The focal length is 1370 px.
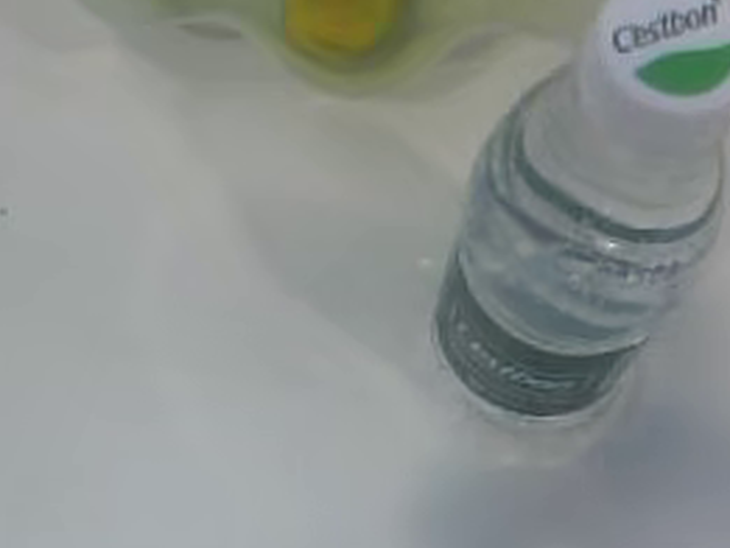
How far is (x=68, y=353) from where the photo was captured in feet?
1.346

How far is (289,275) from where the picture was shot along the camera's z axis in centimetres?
42.3

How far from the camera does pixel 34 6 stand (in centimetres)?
45.5

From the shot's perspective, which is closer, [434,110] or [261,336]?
[261,336]

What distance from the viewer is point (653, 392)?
1.356ft

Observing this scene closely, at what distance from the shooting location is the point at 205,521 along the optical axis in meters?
0.392

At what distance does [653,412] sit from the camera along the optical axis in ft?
1.347

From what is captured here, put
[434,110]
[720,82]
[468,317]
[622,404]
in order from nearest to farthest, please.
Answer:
[720,82] → [468,317] → [622,404] → [434,110]

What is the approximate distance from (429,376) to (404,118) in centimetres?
8.7

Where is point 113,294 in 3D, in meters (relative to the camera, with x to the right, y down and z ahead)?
(-0.075, 0.007, 0.418)

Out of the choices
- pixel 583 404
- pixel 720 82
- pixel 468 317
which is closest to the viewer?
pixel 720 82

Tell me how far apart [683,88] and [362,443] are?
0.181 meters

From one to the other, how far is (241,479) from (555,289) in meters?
0.131

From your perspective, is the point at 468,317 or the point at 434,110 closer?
the point at 468,317

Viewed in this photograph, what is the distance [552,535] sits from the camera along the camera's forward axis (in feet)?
1.292

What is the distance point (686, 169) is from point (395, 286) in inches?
6.40

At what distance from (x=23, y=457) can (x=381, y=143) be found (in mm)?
145

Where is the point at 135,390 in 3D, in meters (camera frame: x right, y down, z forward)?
(-0.067, 0.034, 0.406)

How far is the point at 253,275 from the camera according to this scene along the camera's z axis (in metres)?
0.423

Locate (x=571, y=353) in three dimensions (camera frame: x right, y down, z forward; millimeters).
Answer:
(51, 19, 334)

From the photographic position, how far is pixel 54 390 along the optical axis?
40.5 cm

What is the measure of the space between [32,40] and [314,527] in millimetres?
180
